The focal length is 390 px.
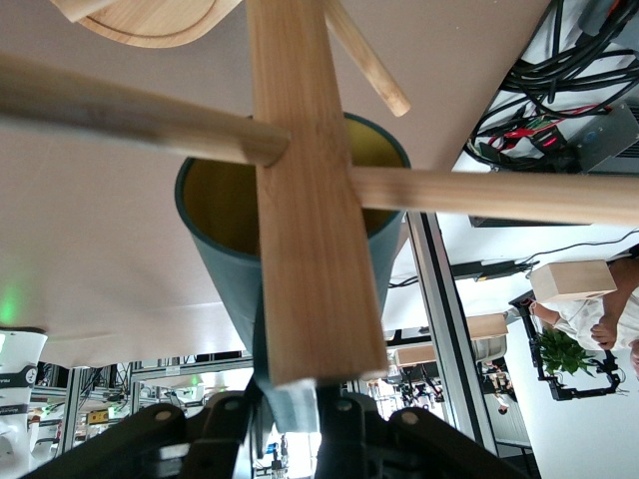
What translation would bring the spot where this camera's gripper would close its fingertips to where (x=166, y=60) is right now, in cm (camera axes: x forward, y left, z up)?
(17.4, 12.7, 22.4)

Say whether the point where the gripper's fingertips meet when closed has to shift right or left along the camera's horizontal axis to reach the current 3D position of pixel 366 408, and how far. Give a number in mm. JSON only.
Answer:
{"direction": "right", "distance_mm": 24}

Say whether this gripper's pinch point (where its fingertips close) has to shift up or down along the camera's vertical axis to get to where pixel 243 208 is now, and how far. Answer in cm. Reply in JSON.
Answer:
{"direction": "up", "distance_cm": 7.7}

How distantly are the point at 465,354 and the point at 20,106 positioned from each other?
1.857 feet

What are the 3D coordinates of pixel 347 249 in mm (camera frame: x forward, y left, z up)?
(88, -6, -1)

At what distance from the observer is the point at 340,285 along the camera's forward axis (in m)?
0.085

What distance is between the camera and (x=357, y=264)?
87 millimetres

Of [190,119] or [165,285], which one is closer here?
[190,119]

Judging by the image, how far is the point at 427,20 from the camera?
1.105ft

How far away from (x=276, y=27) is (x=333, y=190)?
5.5cm

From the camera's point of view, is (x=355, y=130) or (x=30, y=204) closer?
(x=355, y=130)

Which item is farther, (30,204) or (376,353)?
(30,204)

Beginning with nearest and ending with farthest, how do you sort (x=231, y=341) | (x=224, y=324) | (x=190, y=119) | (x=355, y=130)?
(x=190, y=119), (x=355, y=130), (x=224, y=324), (x=231, y=341)

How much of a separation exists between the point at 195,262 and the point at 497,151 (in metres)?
0.570

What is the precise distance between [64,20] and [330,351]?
1.153ft

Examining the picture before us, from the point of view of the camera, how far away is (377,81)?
182 mm

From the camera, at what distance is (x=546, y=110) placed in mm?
465

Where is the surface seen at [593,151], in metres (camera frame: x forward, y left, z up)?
(0.516, -0.365, 0.125)

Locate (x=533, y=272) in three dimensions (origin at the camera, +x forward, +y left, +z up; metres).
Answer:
(1.185, -0.650, -0.090)

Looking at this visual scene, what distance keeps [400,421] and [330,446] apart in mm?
27

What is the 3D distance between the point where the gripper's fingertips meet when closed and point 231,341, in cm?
147.2

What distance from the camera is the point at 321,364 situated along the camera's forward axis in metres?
0.080

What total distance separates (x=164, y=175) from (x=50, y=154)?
0.395 feet

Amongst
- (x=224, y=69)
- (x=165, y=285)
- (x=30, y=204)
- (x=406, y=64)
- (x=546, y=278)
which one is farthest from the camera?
(x=546, y=278)

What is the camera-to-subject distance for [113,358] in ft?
5.081

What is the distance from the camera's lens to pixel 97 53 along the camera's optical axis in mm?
323

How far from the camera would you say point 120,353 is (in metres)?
1.485
